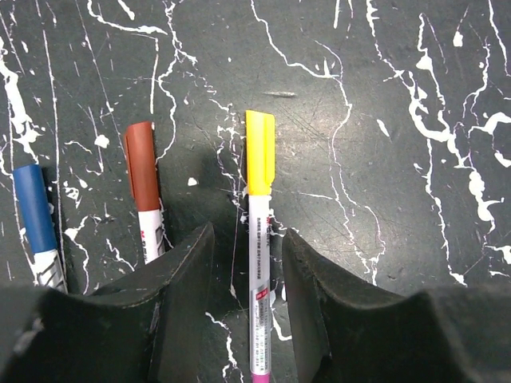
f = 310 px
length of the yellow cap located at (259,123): 3.9 centimetres
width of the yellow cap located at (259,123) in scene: 1.3 centimetres
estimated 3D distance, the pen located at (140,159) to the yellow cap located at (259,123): 5.8 centimetres
